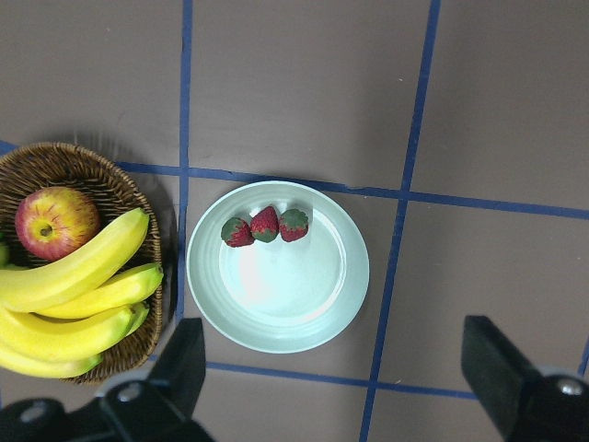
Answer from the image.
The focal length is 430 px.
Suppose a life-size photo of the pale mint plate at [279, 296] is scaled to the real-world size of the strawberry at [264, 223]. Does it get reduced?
Yes.

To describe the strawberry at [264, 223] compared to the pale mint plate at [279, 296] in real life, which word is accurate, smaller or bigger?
Smaller.

